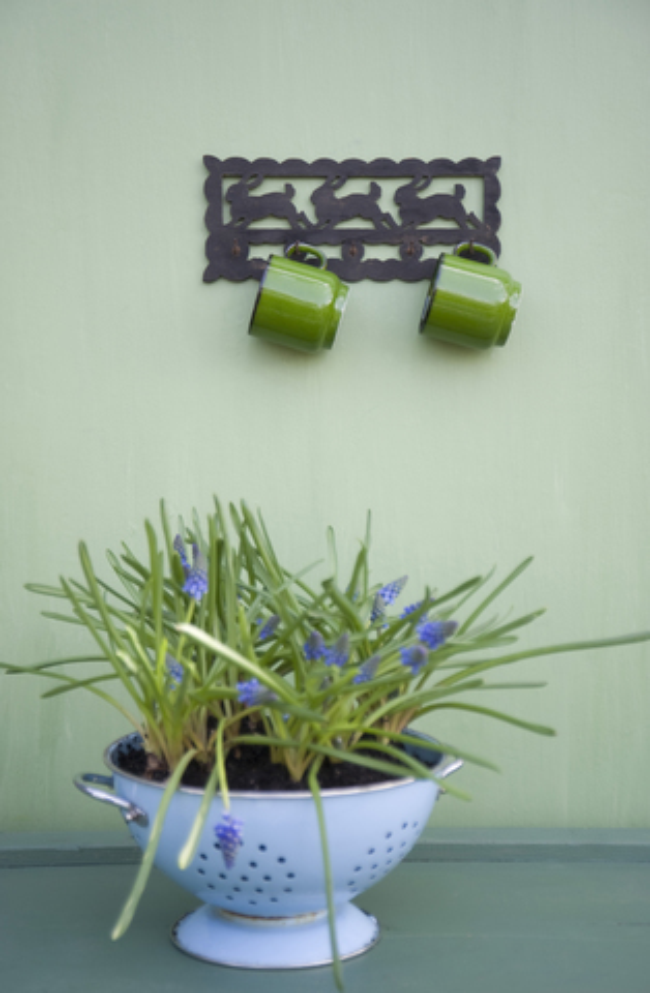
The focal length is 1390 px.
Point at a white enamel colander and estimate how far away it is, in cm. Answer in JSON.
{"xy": [278, 861], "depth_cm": 99.2}
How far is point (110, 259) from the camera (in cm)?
136.3
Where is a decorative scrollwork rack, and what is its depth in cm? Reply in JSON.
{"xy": [344, 209], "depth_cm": 135.5}
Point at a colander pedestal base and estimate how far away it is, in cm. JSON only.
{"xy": [272, 938], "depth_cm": 105.5}
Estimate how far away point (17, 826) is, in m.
1.34
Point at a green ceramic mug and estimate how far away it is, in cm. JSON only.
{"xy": [299, 303], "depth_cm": 127.4}
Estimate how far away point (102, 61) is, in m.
1.36
